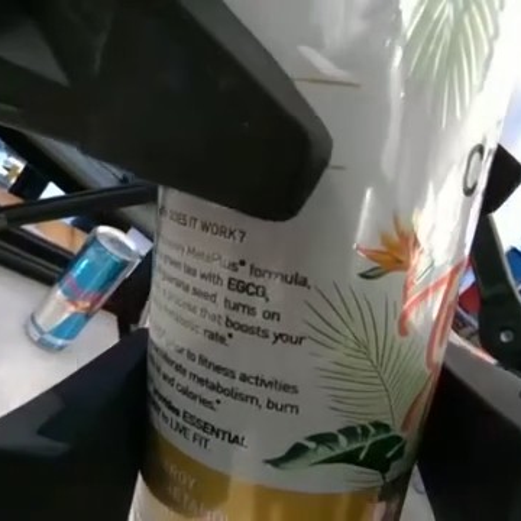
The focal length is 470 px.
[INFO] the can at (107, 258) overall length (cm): 14.3
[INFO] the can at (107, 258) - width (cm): 4.8
